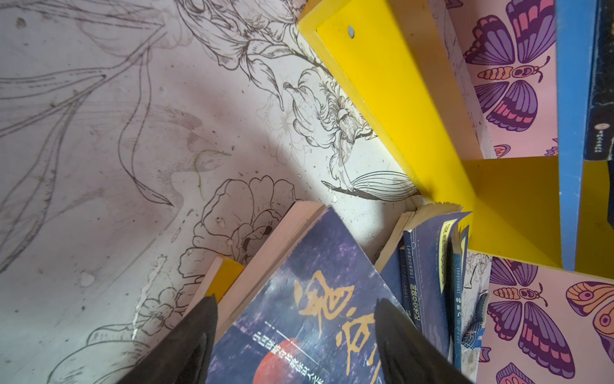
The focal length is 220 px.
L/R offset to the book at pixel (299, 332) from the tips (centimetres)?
About 0.4 centimetres right, I think.
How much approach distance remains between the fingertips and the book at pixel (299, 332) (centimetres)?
About 1.7 centimetres, forward only.
